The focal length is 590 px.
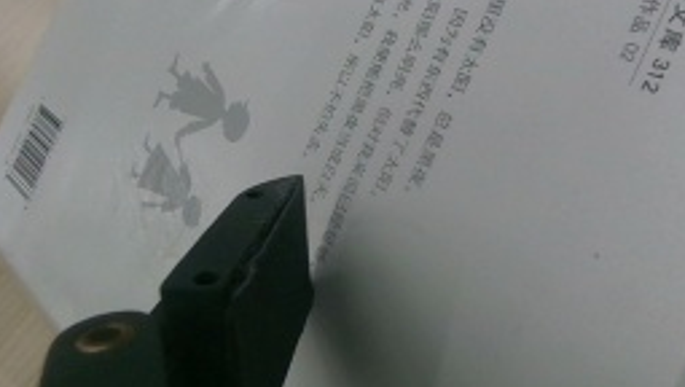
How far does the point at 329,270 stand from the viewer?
4.46 inches

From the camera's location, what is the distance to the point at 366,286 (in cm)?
10.5

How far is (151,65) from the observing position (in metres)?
0.18

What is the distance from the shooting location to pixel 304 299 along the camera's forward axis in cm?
10.5

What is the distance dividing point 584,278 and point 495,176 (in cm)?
2.1

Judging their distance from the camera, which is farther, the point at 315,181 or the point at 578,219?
the point at 315,181

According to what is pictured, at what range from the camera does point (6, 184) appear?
0.22 meters

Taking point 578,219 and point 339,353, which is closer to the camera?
point 578,219

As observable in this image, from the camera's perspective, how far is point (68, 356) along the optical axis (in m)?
0.07

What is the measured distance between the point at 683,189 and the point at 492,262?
0.097 ft

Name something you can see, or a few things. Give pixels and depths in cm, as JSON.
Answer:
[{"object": "barcode", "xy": [33, 154], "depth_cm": 21.1}]

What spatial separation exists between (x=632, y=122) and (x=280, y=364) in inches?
2.48

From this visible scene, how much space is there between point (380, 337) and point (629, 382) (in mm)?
41

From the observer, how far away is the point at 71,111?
0.662ft

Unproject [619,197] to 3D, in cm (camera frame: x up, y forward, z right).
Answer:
(-0.1, 7.8, 3.9)

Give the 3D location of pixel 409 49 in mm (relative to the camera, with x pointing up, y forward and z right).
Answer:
(28, 112, 13)

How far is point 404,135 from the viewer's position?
4.18 inches

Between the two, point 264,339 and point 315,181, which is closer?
point 264,339
